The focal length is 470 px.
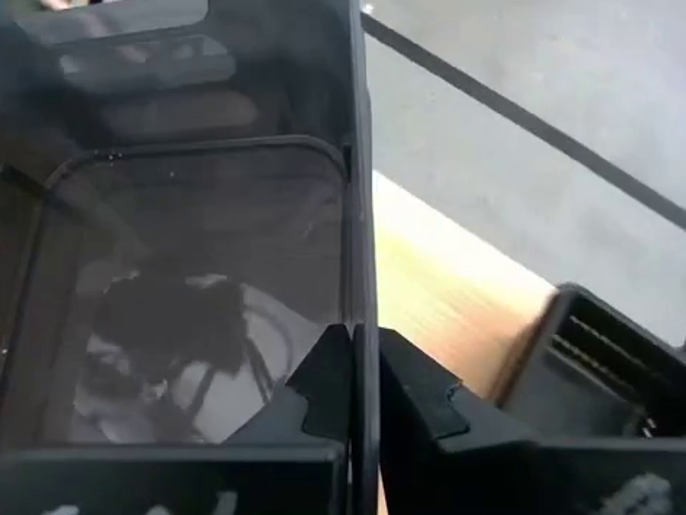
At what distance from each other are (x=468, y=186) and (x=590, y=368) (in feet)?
3.95

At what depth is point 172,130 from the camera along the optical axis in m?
0.19

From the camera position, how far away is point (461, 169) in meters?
1.48

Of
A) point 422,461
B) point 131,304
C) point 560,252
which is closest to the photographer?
point 422,461

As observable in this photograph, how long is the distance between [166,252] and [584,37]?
78.51 inches

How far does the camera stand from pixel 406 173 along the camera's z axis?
56.58 inches

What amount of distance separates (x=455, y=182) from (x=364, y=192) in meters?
1.42

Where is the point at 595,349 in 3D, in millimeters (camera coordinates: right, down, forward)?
(153, 56, 295)

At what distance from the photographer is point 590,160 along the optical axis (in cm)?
157.2

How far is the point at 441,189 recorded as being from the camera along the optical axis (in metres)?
1.44

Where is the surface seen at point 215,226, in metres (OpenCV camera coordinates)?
(-0.051, -0.013, 0.188)

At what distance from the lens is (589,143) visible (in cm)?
159.6

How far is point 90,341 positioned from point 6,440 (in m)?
0.04

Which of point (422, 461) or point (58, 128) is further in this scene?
point (58, 128)

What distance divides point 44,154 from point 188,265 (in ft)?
0.26

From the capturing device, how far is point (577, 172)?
5.084 feet

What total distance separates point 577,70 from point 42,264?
6.216 ft

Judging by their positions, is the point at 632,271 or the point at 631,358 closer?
the point at 631,358

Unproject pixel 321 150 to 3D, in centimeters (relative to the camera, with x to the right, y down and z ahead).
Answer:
(-0.9, -4.4, 19.4)

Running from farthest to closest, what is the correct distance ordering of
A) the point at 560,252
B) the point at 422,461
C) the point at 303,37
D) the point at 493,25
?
the point at 493,25 > the point at 560,252 > the point at 303,37 > the point at 422,461

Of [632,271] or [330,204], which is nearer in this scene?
[330,204]

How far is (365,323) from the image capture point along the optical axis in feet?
0.28

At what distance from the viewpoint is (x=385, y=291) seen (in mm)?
318
